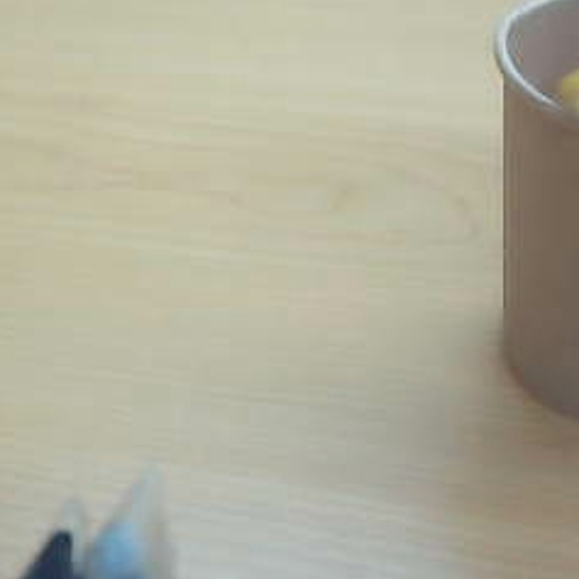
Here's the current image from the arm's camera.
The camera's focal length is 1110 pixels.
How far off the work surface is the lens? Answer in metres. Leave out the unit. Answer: 0.219
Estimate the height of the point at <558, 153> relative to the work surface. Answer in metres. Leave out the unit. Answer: 0.084
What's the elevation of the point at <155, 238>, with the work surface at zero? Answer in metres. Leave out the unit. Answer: 0.000
